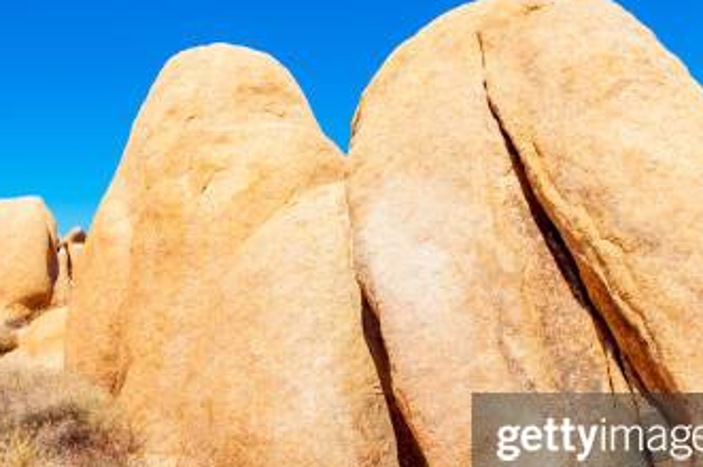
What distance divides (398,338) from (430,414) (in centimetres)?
45

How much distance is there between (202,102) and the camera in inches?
323

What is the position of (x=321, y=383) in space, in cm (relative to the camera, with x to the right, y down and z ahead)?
(-19, 94, 522)

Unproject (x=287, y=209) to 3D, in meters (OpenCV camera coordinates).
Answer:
(-0.47, -0.18, 6.25)

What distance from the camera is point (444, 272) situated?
15.3 ft

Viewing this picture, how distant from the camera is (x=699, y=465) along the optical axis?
3618 mm

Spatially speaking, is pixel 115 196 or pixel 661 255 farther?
pixel 115 196

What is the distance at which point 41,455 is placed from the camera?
6.05 m

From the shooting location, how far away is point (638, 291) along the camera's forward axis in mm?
3903

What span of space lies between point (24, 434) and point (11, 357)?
5.14 m

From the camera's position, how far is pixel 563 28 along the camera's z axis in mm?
4737

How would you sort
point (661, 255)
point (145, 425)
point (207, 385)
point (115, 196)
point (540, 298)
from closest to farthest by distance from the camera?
point (661, 255)
point (540, 298)
point (207, 385)
point (145, 425)
point (115, 196)

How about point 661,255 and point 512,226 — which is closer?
point 661,255

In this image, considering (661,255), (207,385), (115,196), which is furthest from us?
(115,196)

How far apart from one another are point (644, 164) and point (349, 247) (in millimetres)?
2206

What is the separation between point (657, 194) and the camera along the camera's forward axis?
3.97 metres

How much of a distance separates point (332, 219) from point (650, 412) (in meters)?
2.59

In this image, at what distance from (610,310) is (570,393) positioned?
53cm

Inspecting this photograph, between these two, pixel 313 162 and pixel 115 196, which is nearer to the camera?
pixel 313 162

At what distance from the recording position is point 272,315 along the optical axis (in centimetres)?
550

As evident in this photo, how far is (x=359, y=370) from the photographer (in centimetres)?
530

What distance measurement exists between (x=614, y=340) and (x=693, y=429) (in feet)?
2.35

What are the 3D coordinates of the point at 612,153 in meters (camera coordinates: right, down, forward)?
(1.28, -0.39, 4.17)
